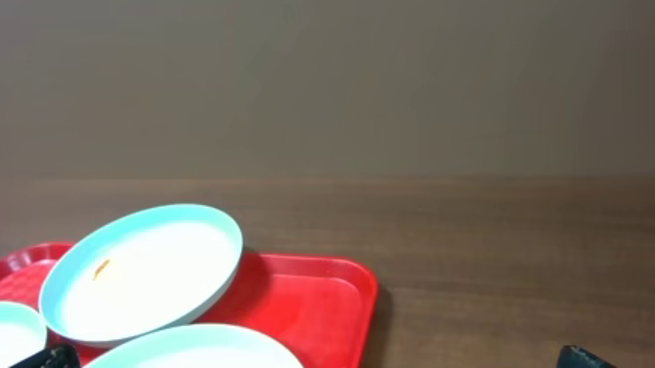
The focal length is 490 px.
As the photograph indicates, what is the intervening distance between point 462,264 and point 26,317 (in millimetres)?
373

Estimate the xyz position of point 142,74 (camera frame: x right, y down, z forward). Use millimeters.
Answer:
(-244, -144, 641)

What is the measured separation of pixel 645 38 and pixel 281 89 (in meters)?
0.387

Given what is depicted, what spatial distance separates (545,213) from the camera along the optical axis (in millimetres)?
492

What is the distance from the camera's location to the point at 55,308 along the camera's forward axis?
16.10 inches

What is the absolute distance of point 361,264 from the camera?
0.448 m

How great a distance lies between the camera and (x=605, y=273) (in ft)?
1.294

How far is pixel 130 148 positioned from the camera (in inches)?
27.51

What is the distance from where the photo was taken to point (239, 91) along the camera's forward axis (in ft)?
2.024

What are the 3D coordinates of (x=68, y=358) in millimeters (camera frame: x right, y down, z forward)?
(-48, 32, 89)

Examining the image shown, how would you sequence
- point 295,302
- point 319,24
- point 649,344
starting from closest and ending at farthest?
point 649,344 → point 295,302 → point 319,24

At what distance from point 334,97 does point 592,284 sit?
34.0cm

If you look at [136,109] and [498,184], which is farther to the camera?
[136,109]

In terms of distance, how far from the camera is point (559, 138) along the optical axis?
0.546m

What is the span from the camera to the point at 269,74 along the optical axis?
598 millimetres

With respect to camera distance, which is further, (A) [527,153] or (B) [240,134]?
(B) [240,134]

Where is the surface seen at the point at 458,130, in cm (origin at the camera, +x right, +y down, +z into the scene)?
(15.1, -6.2, 57.1)

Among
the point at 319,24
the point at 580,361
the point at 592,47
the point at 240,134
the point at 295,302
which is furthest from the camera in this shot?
the point at 240,134

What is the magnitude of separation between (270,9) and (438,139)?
0.246m

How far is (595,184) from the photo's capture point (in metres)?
0.532

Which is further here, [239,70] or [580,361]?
[239,70]

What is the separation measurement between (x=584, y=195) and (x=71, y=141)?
685mm

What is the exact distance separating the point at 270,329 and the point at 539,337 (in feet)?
0.640
